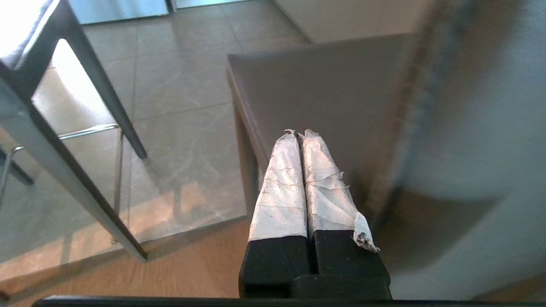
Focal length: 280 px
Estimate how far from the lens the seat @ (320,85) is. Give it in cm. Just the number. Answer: 39.6
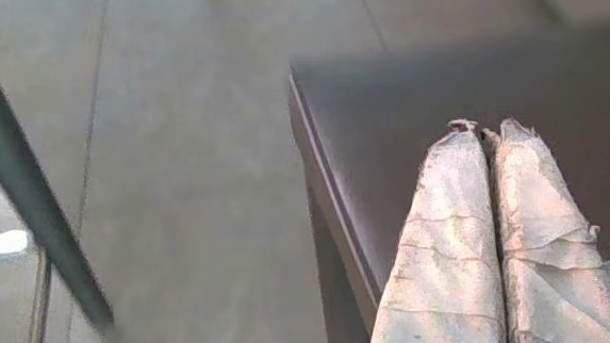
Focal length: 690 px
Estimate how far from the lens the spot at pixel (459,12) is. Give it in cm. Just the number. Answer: 158.1
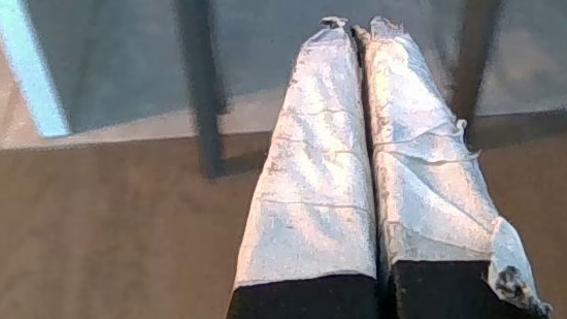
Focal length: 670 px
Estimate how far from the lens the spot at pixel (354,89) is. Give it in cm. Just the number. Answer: 10.9
